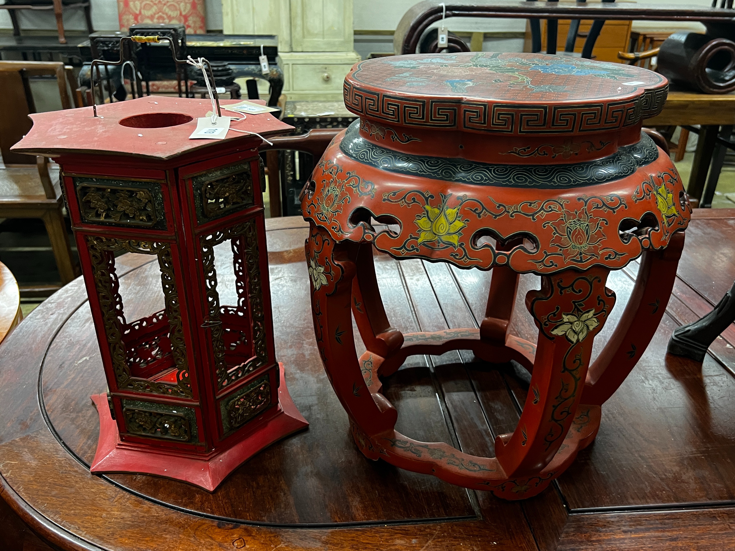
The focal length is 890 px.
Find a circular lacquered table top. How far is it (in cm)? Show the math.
Location: (503, 91)
Opposite edges: (345, 89), (664, 95)
Size in pixels = √((664 − 345)² + (95 − 89)²) = 319 px
Physical size ≈ 33.0 cm
Distance = focal length × physical size ÷ size in pixels = 890 × 33.0 ÷ 319 = 92.1 cm
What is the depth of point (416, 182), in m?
0.90
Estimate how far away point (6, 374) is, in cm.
123.3
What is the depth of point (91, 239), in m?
0.98
